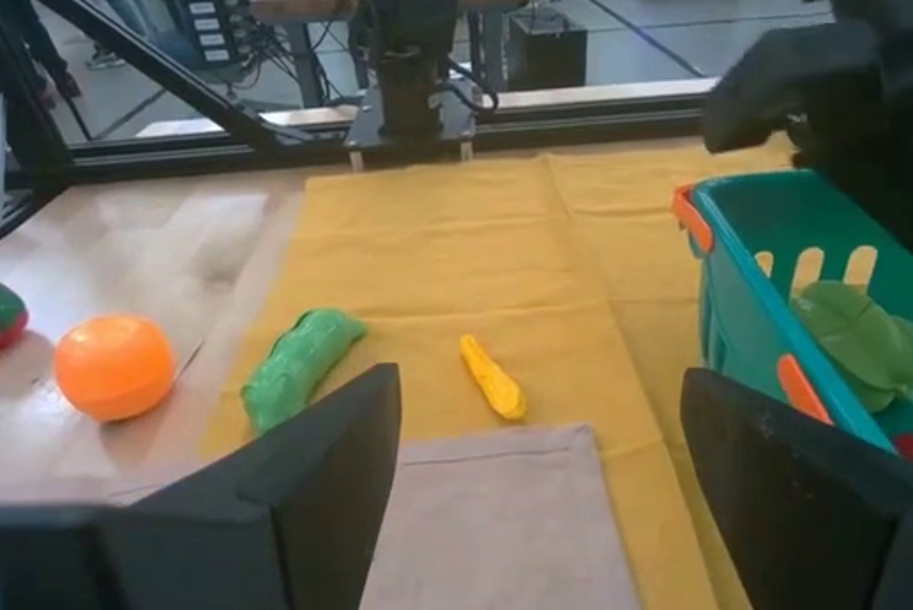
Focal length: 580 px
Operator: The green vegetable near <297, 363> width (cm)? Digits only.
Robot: 3.1
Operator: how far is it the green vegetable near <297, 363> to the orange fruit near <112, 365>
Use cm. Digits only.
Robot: 8.9
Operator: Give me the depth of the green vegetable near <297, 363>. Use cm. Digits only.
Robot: 29.2
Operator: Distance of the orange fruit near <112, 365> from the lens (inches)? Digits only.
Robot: 11.1
